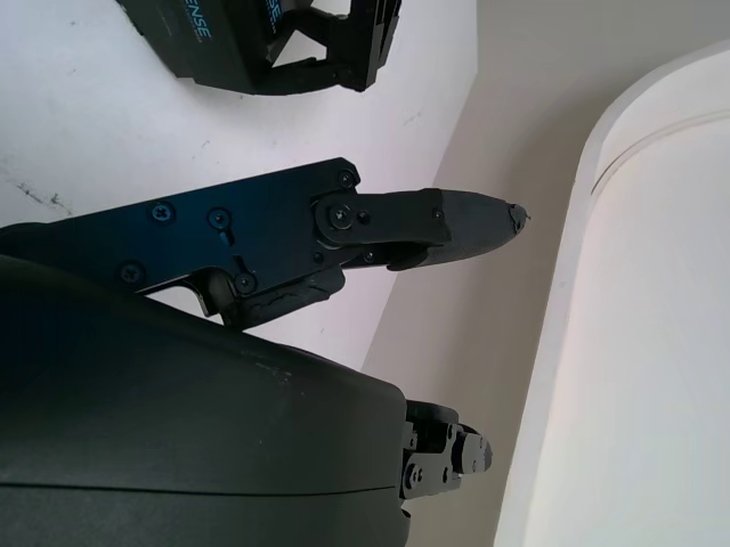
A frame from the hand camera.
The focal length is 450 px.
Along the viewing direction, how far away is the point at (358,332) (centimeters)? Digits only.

75.0

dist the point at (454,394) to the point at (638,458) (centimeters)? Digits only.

27.9

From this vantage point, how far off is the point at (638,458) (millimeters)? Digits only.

645

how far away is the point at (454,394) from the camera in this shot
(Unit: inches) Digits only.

29.7

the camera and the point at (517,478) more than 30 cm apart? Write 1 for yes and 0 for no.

1

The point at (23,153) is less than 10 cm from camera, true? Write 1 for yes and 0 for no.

0

